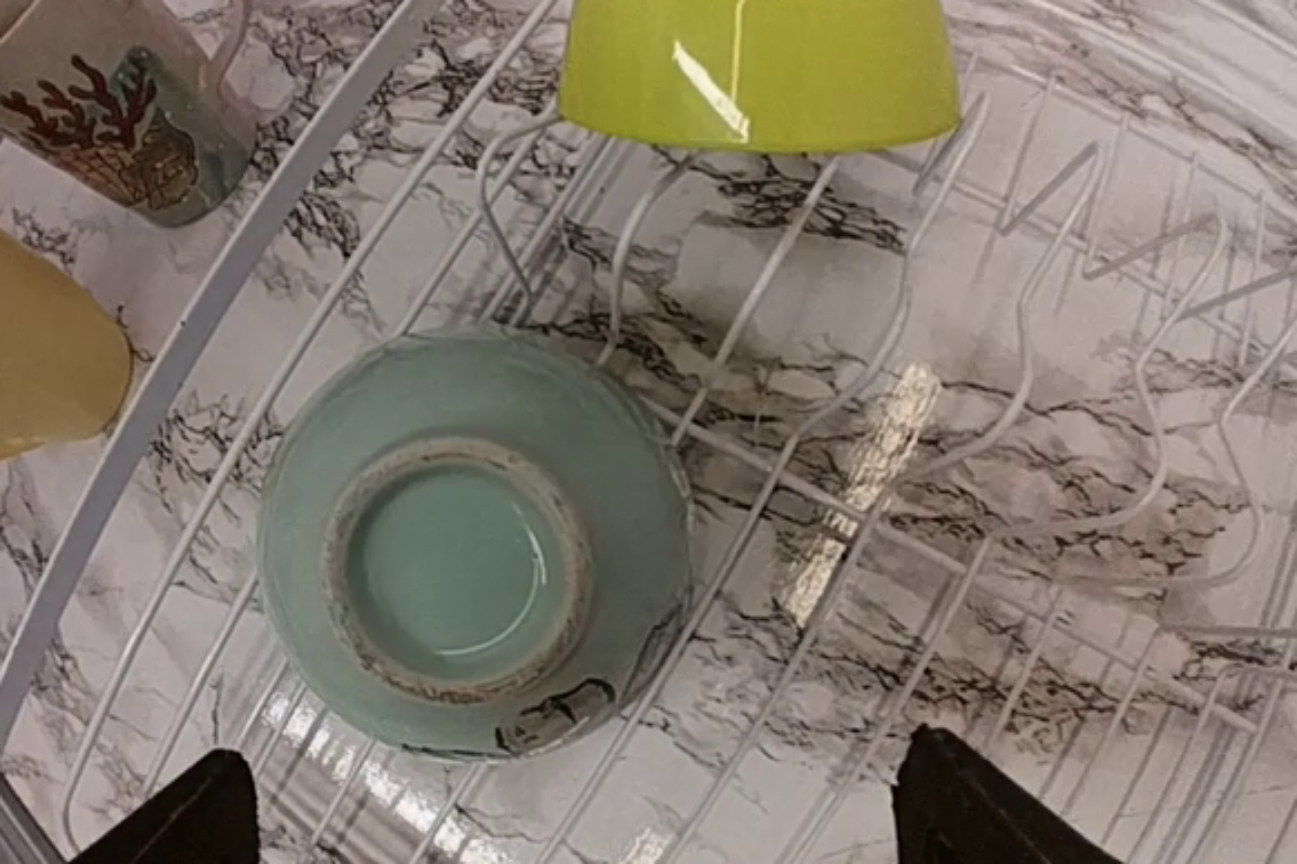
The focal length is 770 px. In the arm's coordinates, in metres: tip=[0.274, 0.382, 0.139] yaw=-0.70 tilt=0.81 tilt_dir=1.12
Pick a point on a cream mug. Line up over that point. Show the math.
Cream mug: pixel (63, 52)
Going straight down, the gripper lands at: (679, 722)
Gap right in the picture ≈ -0.188 m
Gap up in the picture ≈ 0.213 m
Picture right, in the arm's axes = (cos(yaw), sin(yaw)) = (cos(-0.70), sin(-0.70)) = (0.765, -0.644)
Picture up, in the arm's axes = (-sin(yaw), cos(yaw)) = (0.644, 0.765)
Move = gap right × picture right + gap up × picture up = -0.188 × (0.765, -0.644) + 0.213 × (0.644, 0.765) = (-0.007, 0.284) m
Goal = tip + move = (0.274, 0.382) + (-0.007, 0.284) = (0.267, 0.666) m
Distance to move = √((-0.007)² + 0.284²) = 0.284 m
Already lined up (within 0.02 m)? 0.284 ≥ 0.02, so no
